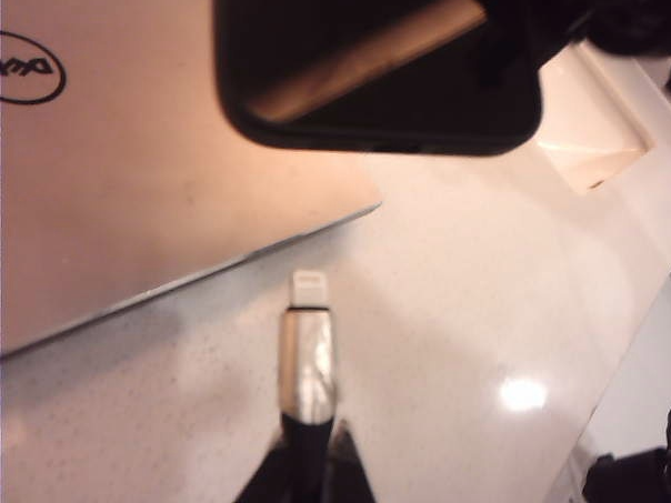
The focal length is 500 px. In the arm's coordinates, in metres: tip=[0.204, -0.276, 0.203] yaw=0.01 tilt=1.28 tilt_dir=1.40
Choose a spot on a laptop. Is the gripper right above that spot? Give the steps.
Laptop: pixel (137, 194)
Spot straight below the gripper: (315, 439)
Error right in the picture ≈ -0.046 m
Error up in the picture ≈ 0.120 m
Picture right, in the arm's axes = (cos(yaw), sin(yaw)) = (cos(0.01), sin(0.01)) = (1.000, 0.010)
Picture up, in the arm's axes = (-sin(yaw), cos(yaw)) = (-0.010, 1.000)
Move = error right · picture right + error up · picture up = -0.046 · (1.000, 0.010) + 0.120 · (-0.010, 1.000) = (-0.047, 0.120) m
New position = tip + move = (0.204, -0.276) + (-0.047, 0.120) = (0.157, -0.156) m
Distance to move = √((-0.047)² + 0.120²) = 0.129 m
Lined up (within 0.02 m)? 0.129 ≥ 0.02, so no
